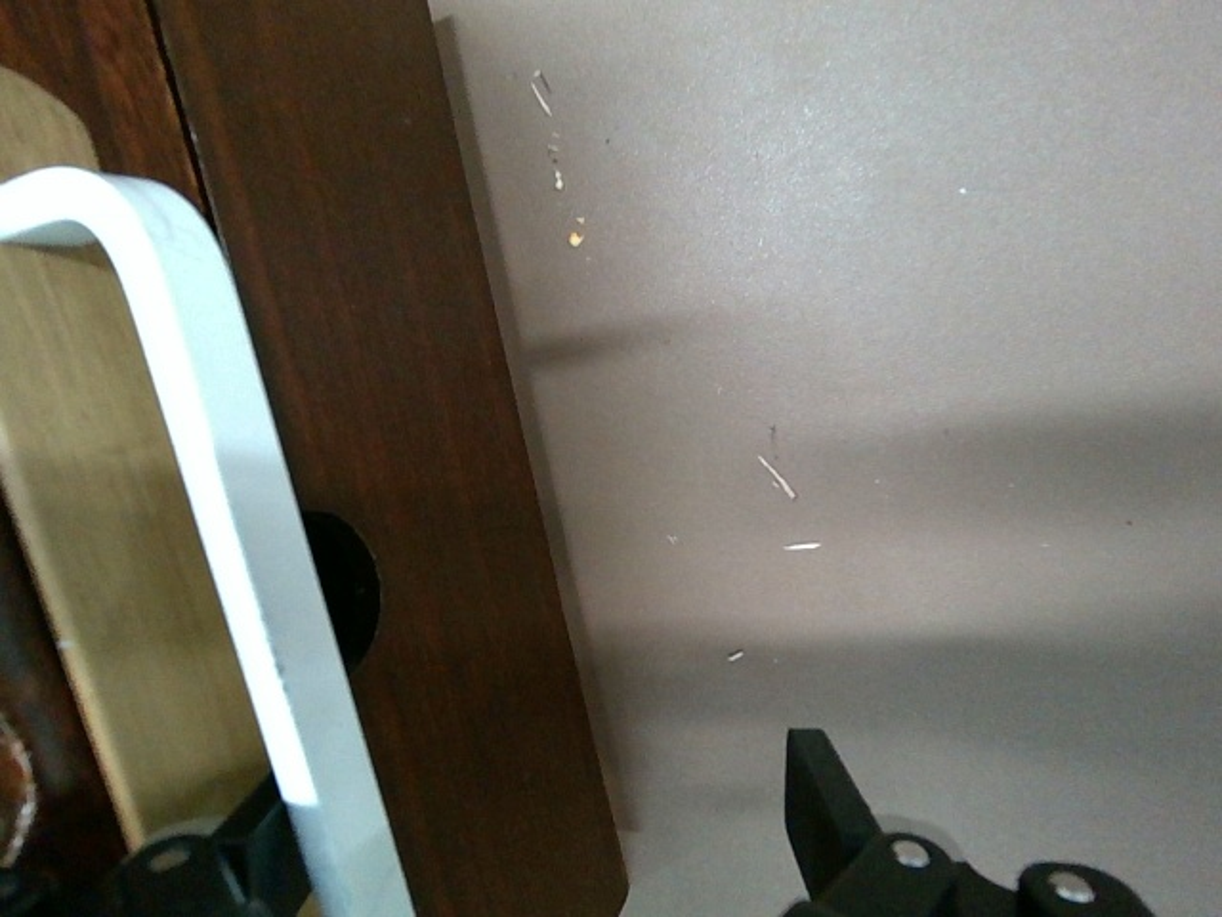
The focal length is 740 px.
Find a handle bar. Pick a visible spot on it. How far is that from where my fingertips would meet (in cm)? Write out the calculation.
Where the fingertips would meet: pixel (570, 746), depth: about 16.4 cm
Handle bar: pixel (210, 518), depth: about 10.9 cm
Ahead = object depth - fingertip depth = 10.9 - 16.4 = -5.5 cm
Right of the fingertips: about -5.0 cm
Down from the fingertips: about -5.5 cm
Straight-line distance = sqrt(ahead^2 + right^2 + down^2) = sqrt((-5.5)^2 + (-5.0)^2 + (-5.5)^2) = 9.2 cm
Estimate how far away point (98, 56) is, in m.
0.13
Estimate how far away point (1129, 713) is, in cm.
21.1
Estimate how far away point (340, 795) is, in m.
0.12
